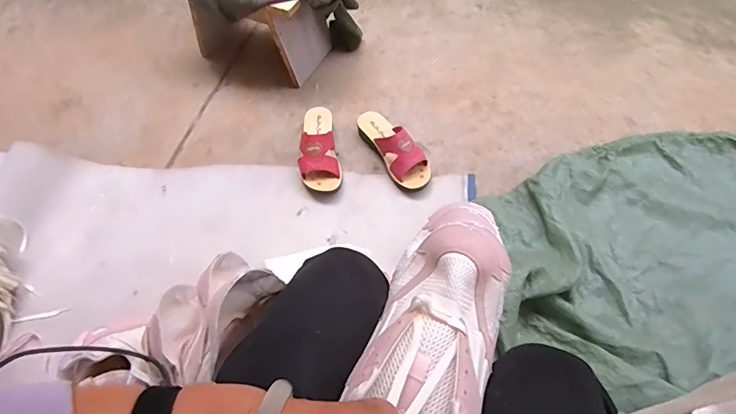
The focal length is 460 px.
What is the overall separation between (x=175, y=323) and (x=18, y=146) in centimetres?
72.5

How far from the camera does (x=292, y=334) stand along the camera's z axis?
1.297 ft

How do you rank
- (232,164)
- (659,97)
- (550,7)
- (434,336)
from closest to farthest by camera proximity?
(434,336), (232,164), (659,97), (550,7)

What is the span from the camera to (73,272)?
2.928 ft

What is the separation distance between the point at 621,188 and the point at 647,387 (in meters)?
0.415

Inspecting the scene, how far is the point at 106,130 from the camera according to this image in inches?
42.40

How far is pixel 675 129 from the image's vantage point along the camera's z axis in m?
1.069

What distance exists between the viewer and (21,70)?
1186 mm

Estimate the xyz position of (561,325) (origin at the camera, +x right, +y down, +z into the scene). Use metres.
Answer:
(0.341, 0.208, 0.804)

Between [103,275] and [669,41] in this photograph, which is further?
[669,41]

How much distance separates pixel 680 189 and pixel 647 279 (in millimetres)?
247

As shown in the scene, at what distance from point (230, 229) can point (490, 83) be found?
28.32 inches

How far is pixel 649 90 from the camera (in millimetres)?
1183

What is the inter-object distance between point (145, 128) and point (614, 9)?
1.313 metres

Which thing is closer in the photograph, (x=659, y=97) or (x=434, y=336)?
(x=434, y=336)

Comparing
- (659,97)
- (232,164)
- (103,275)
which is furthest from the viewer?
(659,97)

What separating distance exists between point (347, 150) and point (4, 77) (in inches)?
36.82

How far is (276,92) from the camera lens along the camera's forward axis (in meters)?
1.134

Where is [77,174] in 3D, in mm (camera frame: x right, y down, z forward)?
(-634, -70, 997)

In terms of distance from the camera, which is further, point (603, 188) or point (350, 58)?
point (350, 58)

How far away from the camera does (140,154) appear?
1.050 metres

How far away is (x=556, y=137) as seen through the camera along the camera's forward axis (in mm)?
1075

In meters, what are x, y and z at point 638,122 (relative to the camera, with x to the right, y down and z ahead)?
(0.652, -0.204, 1.105)
